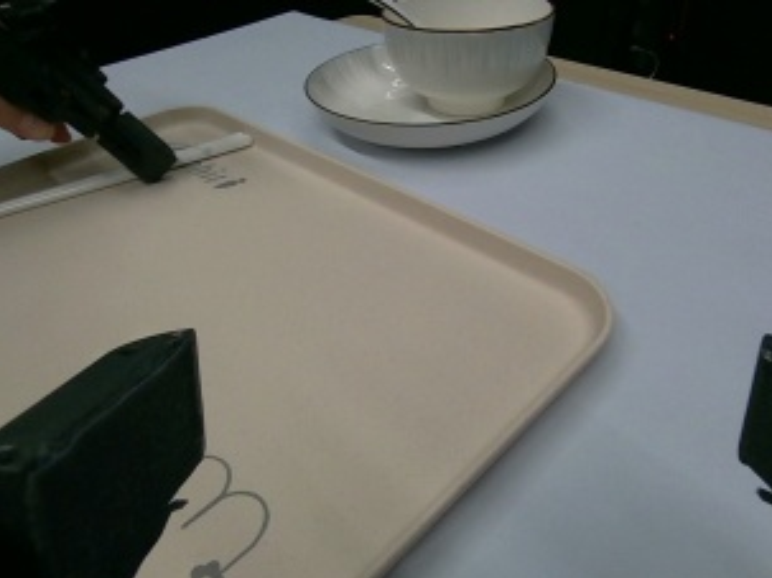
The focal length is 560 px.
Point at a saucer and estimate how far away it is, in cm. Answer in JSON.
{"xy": [368, 103], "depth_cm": 41.2}
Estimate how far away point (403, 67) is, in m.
0.37
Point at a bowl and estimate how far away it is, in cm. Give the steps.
Position in the image: (470, 54)
Opposite edges: (391, 58), (543, 58)
Span in the image = 543 - 391 = 152 px
Real span: about 9.9 cm
Depth = focal length * real span / span in the image = 560 * 9.9 / 152 = 36.5 cm
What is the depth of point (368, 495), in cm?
18.7
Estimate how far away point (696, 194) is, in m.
0.31
